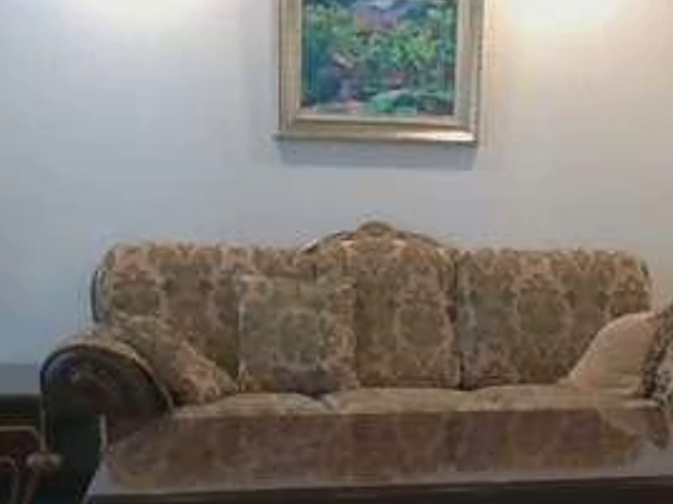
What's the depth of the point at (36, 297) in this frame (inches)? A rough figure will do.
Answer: 148 in
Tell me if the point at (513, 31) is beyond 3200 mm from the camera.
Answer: yes
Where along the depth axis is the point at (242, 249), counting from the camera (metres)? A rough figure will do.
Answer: 3.63 m
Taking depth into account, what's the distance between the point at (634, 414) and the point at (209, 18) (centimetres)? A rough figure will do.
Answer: 220 cm
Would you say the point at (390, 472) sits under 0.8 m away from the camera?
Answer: no
